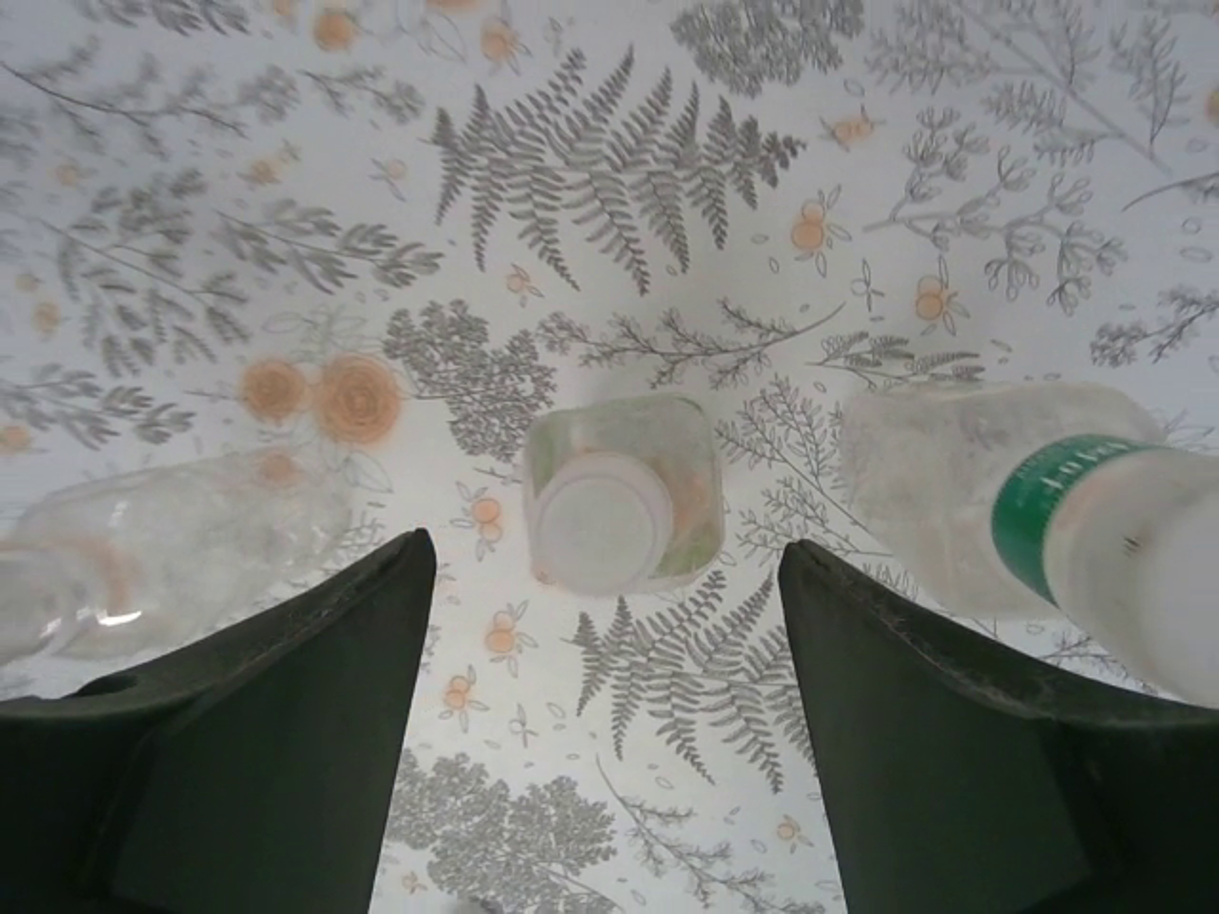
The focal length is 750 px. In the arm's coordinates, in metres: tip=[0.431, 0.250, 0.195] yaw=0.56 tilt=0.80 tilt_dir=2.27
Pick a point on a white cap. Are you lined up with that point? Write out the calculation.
White cap: at (600, 524)
Spot straight below the gripper: (619, 530)
Offset right in the image ≈ -0.004 m
Offset up in the image ≈ 0.001 m
Image right, in the arm's axes = (cos(yaw), sin(yaw)) = (cos(0.56), sin(0.56)) = (0.847, 0.531)
Image up, in the arm's axes = (-sin(yaw), cos(yaw)) = (-0.531, 0.847)
Move = offset right × image right + offset up × image up = -0.004 × (0.847, 0.531) + 0.001 × (-0.531, 0.847) = (-0.004, -0.001) m
Goal = tip + move = (0.431, 0.250) + (-0.004, -0.001) = (0.427, 0.249) m
Distance to move = √((-0.004)² + (-0.001)²) = 0.004 m
Lined up (within 0.02 m)? 0.004 < 0.02, so yes
